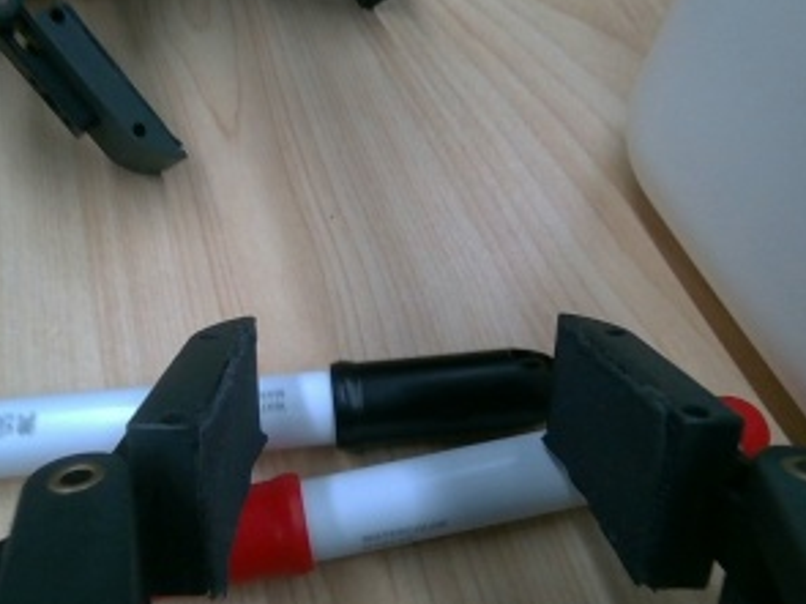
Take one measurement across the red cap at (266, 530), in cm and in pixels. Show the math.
Physical span: about 1.5 cm
Edges: (261, 485), (272, 574)
Span in pixels = sqrt((272 - 261)^2 + (574 - 485)^2) = 90 px
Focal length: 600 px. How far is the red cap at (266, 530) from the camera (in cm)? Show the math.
Depth = focal length * physical span / span in pixels = 600 * 1.5 / 90 = 10.0 cm
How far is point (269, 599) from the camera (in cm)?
10.8
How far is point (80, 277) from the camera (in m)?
0.140
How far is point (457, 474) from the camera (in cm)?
11.0
